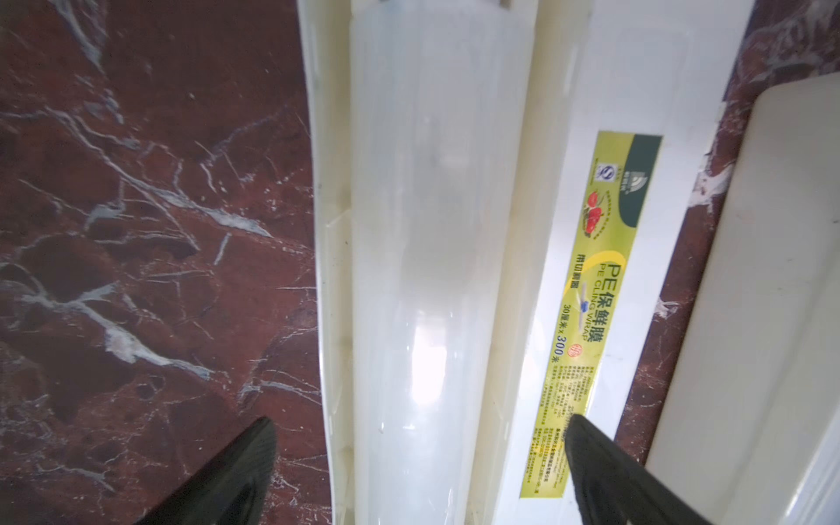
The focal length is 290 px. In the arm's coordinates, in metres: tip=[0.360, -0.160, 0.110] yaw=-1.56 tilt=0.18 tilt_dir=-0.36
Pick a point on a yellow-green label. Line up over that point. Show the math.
Yellow-green label: pixel (603, 272)
Spot straight below the gripper: (409, 300)
Offset right in the image ≈ 0.098 m
Offset up in the image ≈ 0.028 m
Image right, in the arm's axes = (cos(yaw), sin(yaw)) = (cos(-1.56), sin(-1.56)) = (0.011, -1.000)
Image up, in the arm's axes = (-sin(yaw), cos(yaw)) = (1.000, 0.011)
Move = offset right * image right + offset up * image up = 0.098 * (0.011, -1.000) + 0.028 * (1.000, 0.011) = (0.029, -0.098) m
Goal = tip + move = (0.360, -0.160) + (0.029, -0.098) = (0.389, -0.258) m
Length of the move = sqrt(0.029^2 + (-0.098)^2) = 0.102 m
Lined up before the move (within 0.02 m)? 0.102 >= 0.02, so no
